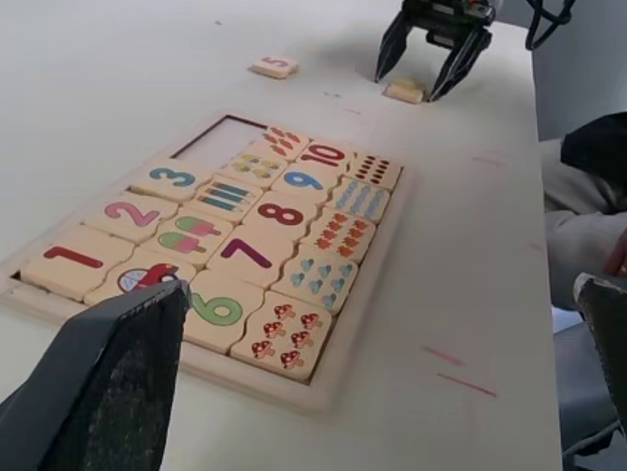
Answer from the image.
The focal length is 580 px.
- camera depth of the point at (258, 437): 17.2 centimeters.
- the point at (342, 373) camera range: 20.0 centimeters.
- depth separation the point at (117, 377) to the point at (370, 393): 12.3 centimeters.
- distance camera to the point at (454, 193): 33.2 centimeters.
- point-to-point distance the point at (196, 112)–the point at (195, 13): 22.0 centimeters.
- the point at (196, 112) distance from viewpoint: 35.8 centimeters.
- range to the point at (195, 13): 53.3 centimeters.
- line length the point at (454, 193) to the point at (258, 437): 20.6 centimeters.
